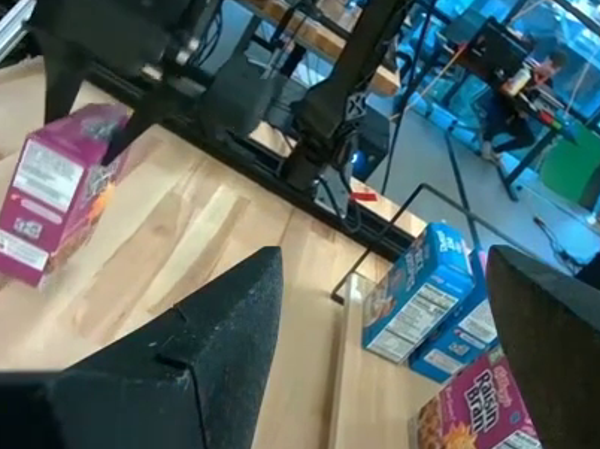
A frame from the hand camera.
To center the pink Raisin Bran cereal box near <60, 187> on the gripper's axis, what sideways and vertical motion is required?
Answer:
left 19.9cm, then down 5.3cm
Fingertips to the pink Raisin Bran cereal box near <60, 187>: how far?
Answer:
28.4cm
